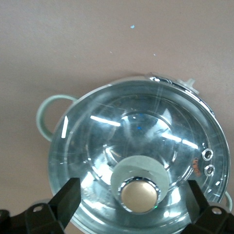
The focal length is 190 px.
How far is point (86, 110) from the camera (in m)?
0.24
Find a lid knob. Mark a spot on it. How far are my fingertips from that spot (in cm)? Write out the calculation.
Where the fingertips would meet: at (133, 190), depth: about 16.4 cm
Lid knob: at (139, 194), depth: about 19.3 cm
Ahead = object depth - fingertip depth = 19.3 - 16.4 = 2.9 cm
Right of the fingertips: about 0.5 cm
Down from the fingertips: about 1.5 cm
Straight-line distance = sqrt(ahead^2 + right^2 + down^2) = sqrt(2.9^2 + 0.5^2 + 1.5^2) = 3.3 cm
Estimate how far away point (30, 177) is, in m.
0.40
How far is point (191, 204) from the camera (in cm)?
13.4
